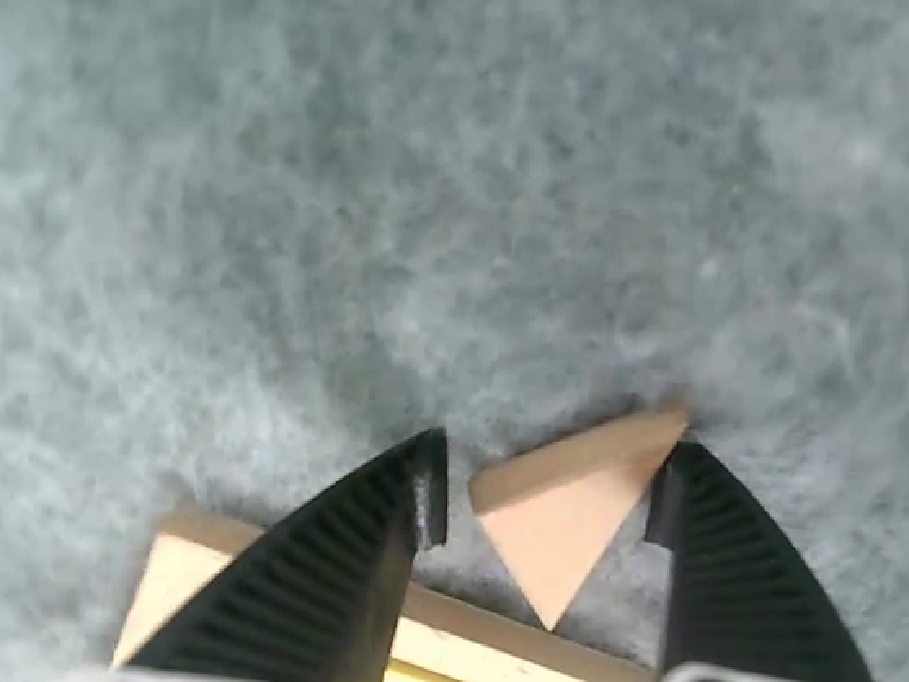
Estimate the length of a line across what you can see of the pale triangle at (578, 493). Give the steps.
Real size ~ 1.8 cm
Edge pixels: (521, 455), (621, 523)
Apparent size = sqrt((621 - 521)**2 + (523 - 455)**2) = 121 px
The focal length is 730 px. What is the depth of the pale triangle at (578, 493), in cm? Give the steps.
Distance from the camera = focal length * real size / apparent size = 730 * 1.8 / 121 = 10.9 cm
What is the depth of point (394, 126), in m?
0.096
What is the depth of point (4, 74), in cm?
9.5
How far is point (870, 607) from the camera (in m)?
0.128
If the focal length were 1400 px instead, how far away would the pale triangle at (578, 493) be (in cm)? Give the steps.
Distance from the camera = focal length * real size / apparent size = 1400 * 1.8 / 121 = 20.8 cm
